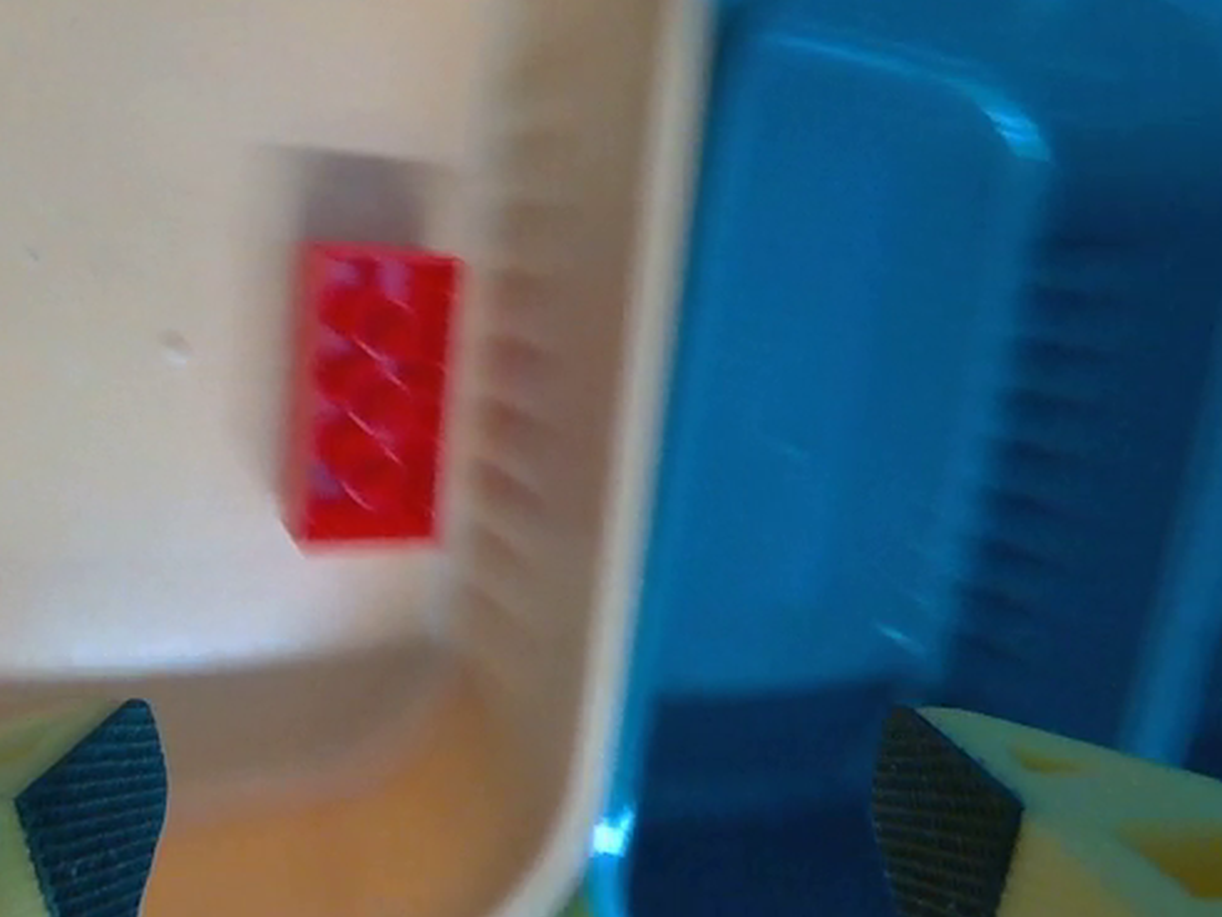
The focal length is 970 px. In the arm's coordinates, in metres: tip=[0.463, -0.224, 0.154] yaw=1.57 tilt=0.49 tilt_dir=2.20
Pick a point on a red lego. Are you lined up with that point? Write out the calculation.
Red lego: at (373, 398)
Where the gripper would land: (292, 456)
Offset right in the image ~ 0.017 m
Offset up in the image ~ 0.012 m
Image right, in the arm's axes = (cos(yaw), sin(yaw)) = (cos(1.57), sin(1.57)) = (0.001, 1.000)
Image up, in the arm's axes = (-sin(yaw), cos(yaw)) = (-1.000, 0.001)
Move = offset right * image right + offset up * image up = 0.017 * (0.001, 1.000) + 0.012 * (-1.000, 0.001) = (-0.012, 0.017) m
Target = tip + move = (0.463, -0.224) + (-0.012, 0.017) = (0.451, -0.207) m
Distance to move = sqrt((-0.012)**2 + 0.017**2) = 0.021 m
Lined up (within 0.02 m)? 0.021 >= 0.02, so no
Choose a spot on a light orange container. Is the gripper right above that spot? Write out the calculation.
Light orange container: at (85, 177)
Where the gripper would land: (292, 456)
Offset right in the image ~ -0.037 m
Offset up in the image ~ 0.058 m
Image right, in the arm's axes = (cos(yaw), sin(yaw)) = (cos(1.57), sin(1.57)) = (0.001, 1.000)
Image up, in the arm's axes = (-sin(yaw), cos(yaw)) = (-1.000, 0.001)
Move = offset right * image right + offset up * image up = -0.037 * (0.001, 1.000) + 0.058 * (-1.000, 0.001) = (-0.058, -0.037) m
Target = tip + move = (0.463, -0.224) + (-0.058, -0.037) = (0.405, -0.261) m
Distance to move = sqrt((-0.058)**2 + (-0.037)**2) = 0.069 m
Lined up (within 0.02 m)? 0.069 >= 0.02, so no
